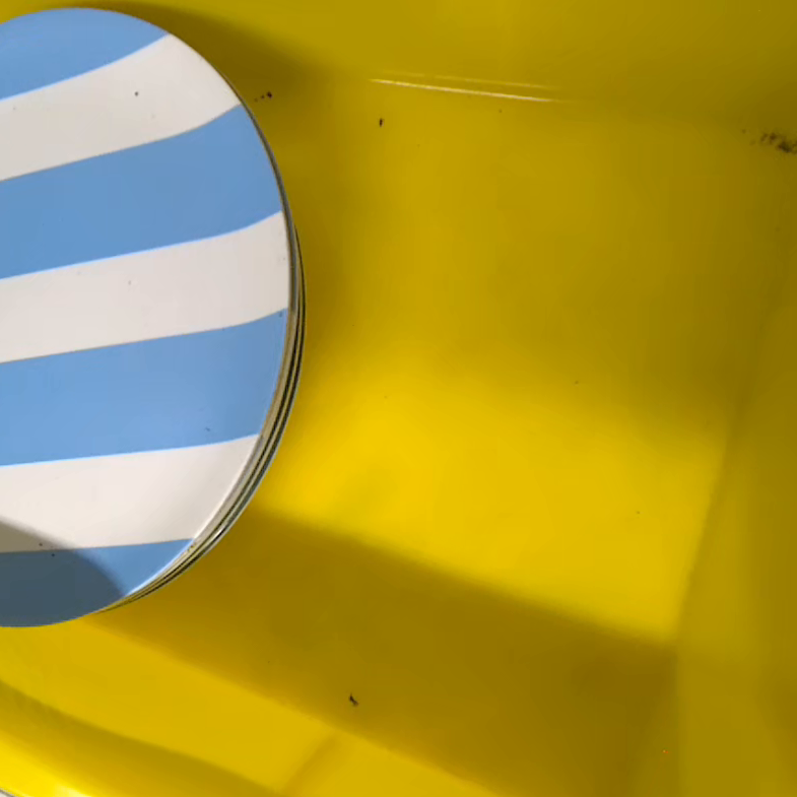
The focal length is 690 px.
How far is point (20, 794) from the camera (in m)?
0.171
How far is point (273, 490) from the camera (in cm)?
25.5
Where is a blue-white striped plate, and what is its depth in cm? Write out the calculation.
Location: (54, 334)
Edge pixels: (51, 11), (51, 622)
Size in pixels = 622 - 11 = 611 px
Physical size ≈ 20.2 cm
Distance = focal length * physical size / size in pixels = 690 * 20.2 / 611 = 22.8 cm
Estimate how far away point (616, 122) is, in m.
0.225
